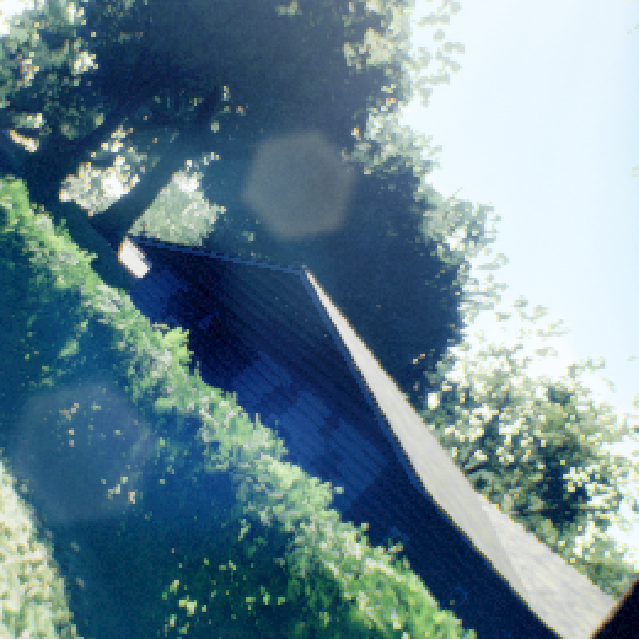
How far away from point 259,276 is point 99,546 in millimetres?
12390

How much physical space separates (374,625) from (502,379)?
64.9 m

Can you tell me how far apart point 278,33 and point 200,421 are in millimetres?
38886

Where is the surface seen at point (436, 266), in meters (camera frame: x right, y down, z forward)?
(8.12, -4.00, 59.40)

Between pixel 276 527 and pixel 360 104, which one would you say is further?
pixel 360 104

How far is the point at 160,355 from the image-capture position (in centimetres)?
1085

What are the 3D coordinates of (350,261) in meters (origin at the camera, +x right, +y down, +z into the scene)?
(1.75, -4.03, 54.27)

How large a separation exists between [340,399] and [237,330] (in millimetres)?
3858

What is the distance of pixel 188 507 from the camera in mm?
9503

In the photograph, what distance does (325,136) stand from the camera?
158 feet

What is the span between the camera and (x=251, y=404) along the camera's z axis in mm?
19232

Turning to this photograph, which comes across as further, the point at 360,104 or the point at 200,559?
the point at 360,104

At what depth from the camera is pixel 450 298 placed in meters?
60.5

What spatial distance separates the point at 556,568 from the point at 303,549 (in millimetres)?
22155

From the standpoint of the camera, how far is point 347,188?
55.5 metres

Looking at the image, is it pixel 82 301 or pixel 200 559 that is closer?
pixel 200 559

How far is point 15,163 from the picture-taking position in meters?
40.4

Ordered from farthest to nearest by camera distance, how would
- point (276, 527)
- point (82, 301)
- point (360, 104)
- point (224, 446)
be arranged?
point (360, 104) > point (82, 301) > point (224, 446) > point (276, 527)

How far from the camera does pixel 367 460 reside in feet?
56.6

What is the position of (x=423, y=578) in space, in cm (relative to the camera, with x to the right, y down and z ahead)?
(250, 657, 2085)

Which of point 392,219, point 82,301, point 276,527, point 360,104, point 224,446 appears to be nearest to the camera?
point 276,527

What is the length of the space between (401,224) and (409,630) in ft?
158

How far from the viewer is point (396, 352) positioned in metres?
60.4
